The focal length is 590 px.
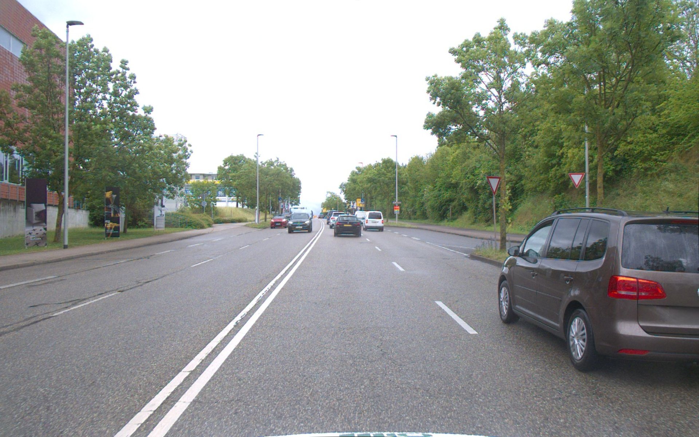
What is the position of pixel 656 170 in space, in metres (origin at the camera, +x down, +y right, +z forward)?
(-1.98, 14.18, 27.64)

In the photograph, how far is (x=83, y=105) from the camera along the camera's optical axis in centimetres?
3378

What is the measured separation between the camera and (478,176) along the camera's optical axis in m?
49.5

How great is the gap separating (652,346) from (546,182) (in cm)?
3444

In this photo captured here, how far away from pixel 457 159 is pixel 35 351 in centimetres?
5534

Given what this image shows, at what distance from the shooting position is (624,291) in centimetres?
523

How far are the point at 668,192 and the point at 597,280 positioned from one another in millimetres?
23383

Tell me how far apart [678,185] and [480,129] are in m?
10.8

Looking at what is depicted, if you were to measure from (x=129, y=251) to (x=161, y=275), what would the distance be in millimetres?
13432

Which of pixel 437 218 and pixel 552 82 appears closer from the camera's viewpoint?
pixel 552 82

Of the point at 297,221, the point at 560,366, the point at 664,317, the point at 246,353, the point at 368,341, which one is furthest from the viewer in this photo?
the point at 297,221

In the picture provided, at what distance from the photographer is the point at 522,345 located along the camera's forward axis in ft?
23.5

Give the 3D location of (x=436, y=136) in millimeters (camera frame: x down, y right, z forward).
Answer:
(-2799, 3050, 22082)

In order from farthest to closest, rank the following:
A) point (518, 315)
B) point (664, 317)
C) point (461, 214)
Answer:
point (461, 214) → point (518, 315) → point (664, 317)

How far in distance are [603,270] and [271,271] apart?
11811 mm

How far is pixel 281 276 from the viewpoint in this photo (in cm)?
1467

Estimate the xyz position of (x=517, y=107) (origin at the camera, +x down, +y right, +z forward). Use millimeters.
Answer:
(-4024, 6364, 23099)

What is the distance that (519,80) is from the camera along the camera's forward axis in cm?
2049

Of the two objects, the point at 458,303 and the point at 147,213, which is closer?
the point at 458,303

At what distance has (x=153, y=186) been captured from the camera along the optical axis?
40403mm

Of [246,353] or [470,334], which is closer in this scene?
[246,353]

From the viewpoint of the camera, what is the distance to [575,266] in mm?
6273

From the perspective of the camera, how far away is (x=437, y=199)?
6839cm
